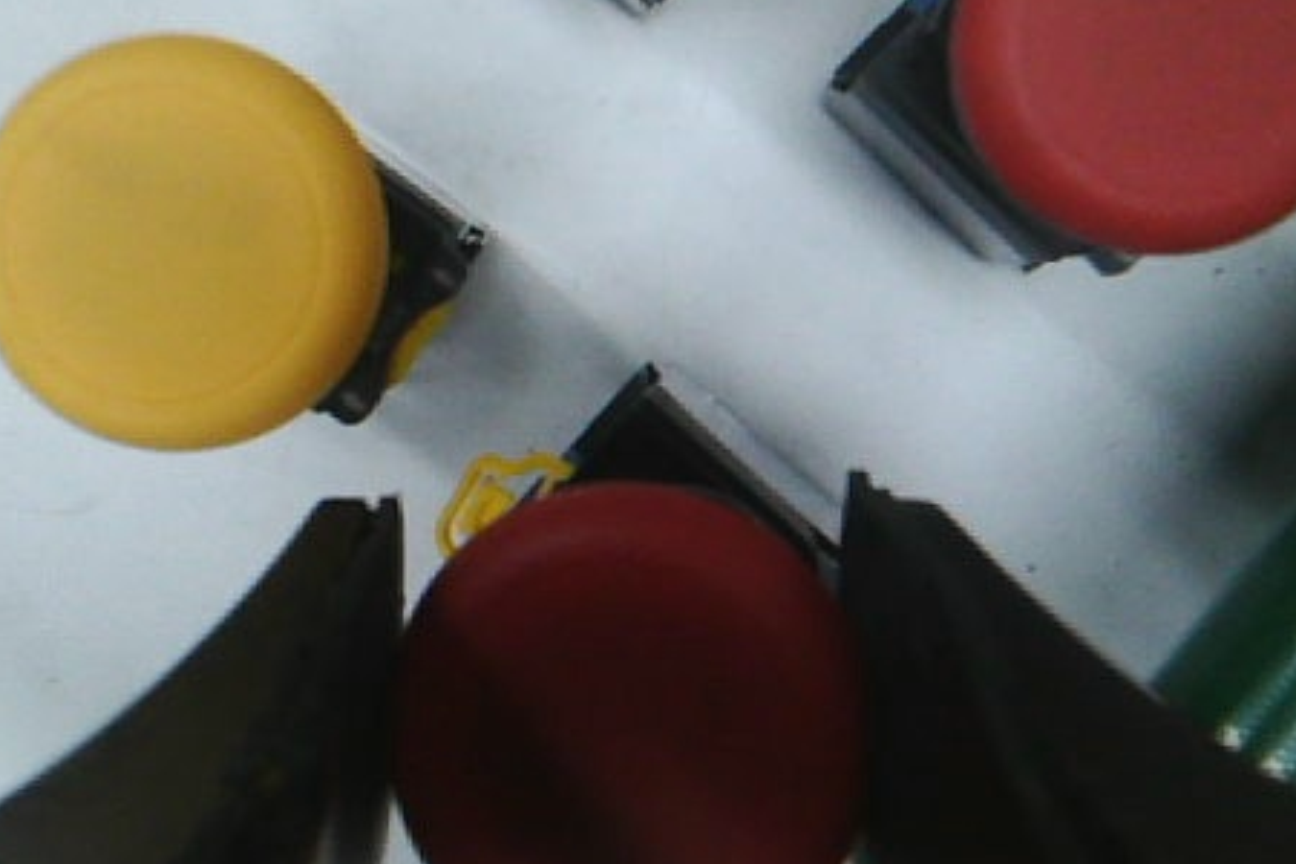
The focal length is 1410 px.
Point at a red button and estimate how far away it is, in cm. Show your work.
Location: (632, 756)
Endpoints: (398, 732), (859, 732)
Size in the image = 859 - 398 = 461 px
Real size ≈ 3.6 cm
Depth = focal length × real size / size in the image = 1410 × 3.6 / 461 = 11.0 cm
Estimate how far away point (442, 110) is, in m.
0.202
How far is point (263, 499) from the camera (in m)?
0.204
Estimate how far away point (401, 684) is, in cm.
11.2
